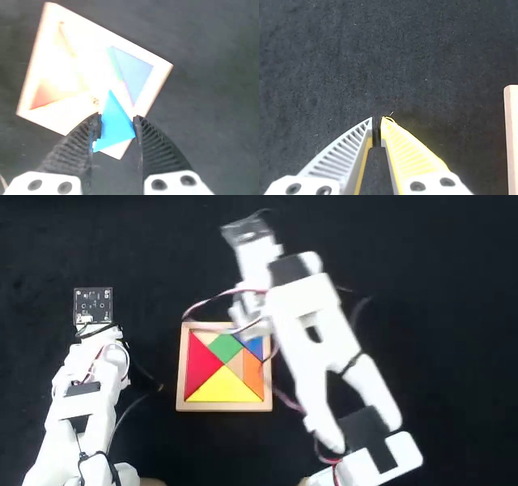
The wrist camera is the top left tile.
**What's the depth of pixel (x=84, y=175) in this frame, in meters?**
Depth: 0.081 meters.

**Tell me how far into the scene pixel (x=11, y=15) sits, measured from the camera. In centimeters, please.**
The camera is 17.4 centimeters from pixel (x=11, y=15).

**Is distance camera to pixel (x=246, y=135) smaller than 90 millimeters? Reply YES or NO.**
NO

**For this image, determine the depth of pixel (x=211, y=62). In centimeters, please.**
Close to 18.3 centimeters.

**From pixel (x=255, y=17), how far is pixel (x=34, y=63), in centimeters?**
Estimated: 21.8 centimeters.

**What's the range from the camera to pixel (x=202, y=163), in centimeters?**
Close to 22.0 centimeters.

